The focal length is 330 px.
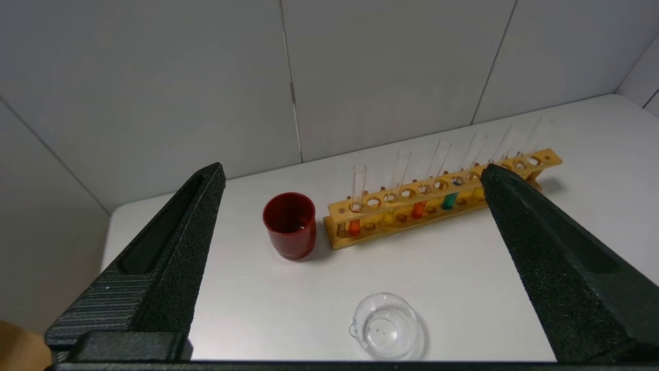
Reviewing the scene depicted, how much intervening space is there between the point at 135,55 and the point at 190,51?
74 millimetres

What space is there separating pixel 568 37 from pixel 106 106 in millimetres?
841

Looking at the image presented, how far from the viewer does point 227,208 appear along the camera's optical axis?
0.641m

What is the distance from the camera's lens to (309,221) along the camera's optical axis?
55.6 centimetres

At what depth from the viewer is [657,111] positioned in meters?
0.749

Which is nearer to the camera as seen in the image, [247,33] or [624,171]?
[247,33]

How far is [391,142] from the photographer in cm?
73.5

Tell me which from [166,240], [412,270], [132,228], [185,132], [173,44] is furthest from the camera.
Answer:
[132,228]

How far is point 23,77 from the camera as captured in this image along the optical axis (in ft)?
1.459

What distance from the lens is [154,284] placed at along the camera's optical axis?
0.073 meters

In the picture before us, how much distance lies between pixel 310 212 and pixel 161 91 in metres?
0.297

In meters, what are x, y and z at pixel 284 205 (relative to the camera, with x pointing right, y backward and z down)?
(-0.069, -0.553, 0.037)

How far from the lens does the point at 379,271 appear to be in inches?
21.37

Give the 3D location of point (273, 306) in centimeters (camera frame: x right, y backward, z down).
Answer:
(-8.2, -51.4, 19.2)

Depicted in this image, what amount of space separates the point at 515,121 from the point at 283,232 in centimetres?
59.0

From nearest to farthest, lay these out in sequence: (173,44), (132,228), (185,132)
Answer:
(173,44) < (185,132) < (132,228)

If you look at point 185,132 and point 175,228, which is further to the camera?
point 185,132

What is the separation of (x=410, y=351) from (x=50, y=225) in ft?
2.293

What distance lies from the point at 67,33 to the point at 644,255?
0.913 m

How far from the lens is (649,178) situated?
0.639 m

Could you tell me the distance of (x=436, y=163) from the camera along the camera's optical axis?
2.044 ft

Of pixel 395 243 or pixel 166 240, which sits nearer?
pixel 166 240

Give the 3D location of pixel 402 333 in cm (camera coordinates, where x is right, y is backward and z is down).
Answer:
(11.0, -47.5, 21.6)
